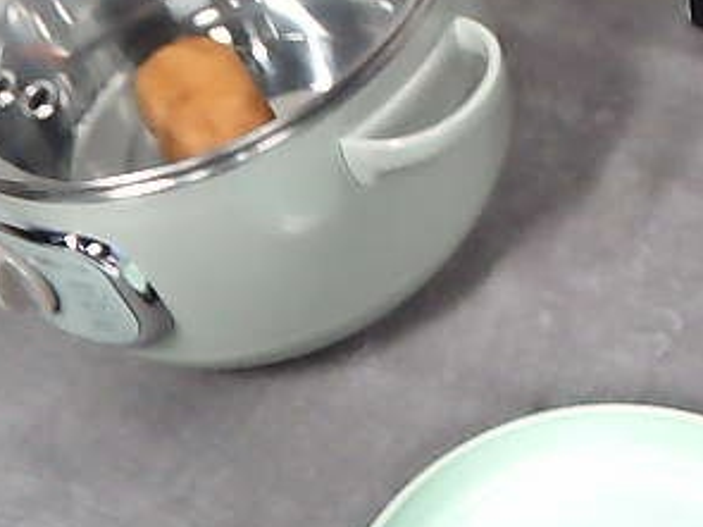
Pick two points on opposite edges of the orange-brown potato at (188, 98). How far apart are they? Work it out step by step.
Actual size ≈ 5.1 cm
Edges: (145, 123), (245, 67)
Apparent size = sqrt((245 - 145)^2 + (123 - 67)^2) = 115 px
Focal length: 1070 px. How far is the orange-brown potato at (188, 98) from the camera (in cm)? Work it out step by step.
Depth = focal length * actual size / apparent size = 1070 * 5.1 / 115 = 47.5 cm
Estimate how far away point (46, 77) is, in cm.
50.5
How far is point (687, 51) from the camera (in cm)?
53.2
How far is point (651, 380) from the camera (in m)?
0.431
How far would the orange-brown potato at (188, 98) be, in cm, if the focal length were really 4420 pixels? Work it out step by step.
Depth = focal length * actual size / apparent size = 4420 * 5.1 / 115 = 196.0 cm
